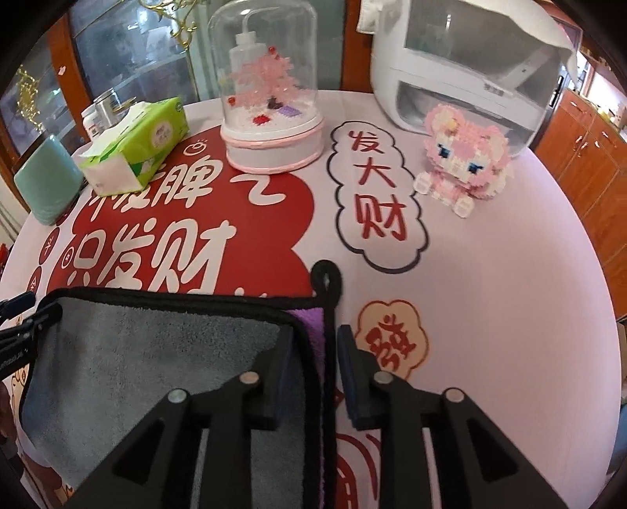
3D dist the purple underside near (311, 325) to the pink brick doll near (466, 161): 6.9 inches.
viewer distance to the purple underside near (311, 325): 5.2 inches.
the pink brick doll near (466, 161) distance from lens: 6.0 inches.
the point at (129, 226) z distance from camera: 7.3 inches.
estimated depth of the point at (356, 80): 13.4 inches.
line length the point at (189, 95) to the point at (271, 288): 23.7 inches.
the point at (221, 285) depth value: 6.2 inches.
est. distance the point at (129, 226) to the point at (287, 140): 6.9 inches.
